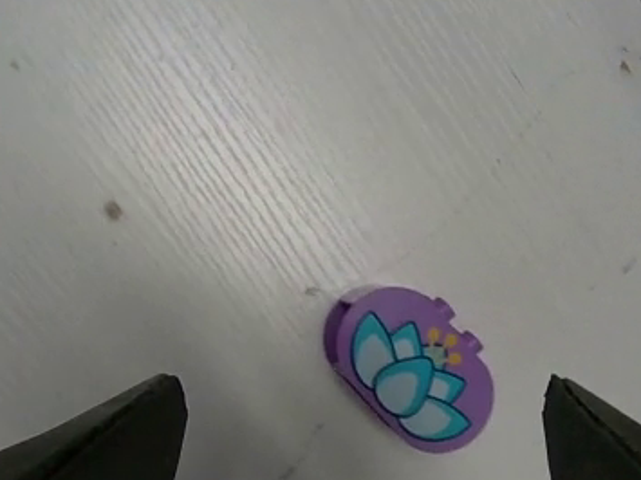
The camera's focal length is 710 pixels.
So how far away from us is the purple oval lego located at 410,378 in this picture?
1) 0.239 meters
2) 0.114 meters
-> 1
Gripper aimed at the purple oval lego located at 410,378, within 0.05 meters?
1) Yes
2) No
-> 2
